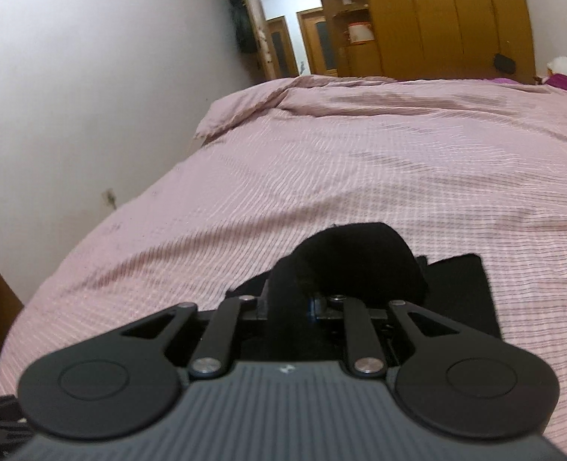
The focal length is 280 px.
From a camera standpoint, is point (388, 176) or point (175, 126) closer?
point (388, 176)

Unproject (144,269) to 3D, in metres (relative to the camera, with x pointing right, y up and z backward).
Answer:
(-0.198, -0.056, -0.358)

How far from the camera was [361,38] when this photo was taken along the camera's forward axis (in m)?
2.141

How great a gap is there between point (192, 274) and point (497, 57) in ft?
9.187

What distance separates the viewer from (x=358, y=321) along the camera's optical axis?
0.080 m

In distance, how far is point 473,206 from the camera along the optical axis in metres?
0.292

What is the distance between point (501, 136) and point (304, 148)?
0.453 metres

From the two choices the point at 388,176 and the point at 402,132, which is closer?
the point at 388,176

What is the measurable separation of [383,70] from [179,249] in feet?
8.453

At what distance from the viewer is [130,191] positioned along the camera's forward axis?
1.720 metres

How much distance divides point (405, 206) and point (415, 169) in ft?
0.365

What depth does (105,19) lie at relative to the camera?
4.009 feet

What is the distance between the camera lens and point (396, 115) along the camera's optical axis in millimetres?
687

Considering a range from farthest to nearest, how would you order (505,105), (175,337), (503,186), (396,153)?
(505,105)
(396,153)
(503,186)
(175,337)

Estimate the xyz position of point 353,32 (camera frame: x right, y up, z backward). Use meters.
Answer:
(0.679, 1.928, -2.152)

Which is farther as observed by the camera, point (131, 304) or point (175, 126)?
point (175, 126)

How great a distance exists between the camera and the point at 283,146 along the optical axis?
638 millimetres

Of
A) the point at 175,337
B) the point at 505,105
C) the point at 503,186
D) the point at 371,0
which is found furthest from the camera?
the point at 371,0

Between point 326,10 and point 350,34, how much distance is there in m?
0.530

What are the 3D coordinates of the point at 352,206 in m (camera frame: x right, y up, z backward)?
(0.090, 0.031, -0.353)

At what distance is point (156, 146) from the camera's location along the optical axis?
189.6cm

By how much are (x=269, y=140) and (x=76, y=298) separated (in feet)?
1.908

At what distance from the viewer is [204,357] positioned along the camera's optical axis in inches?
2.43
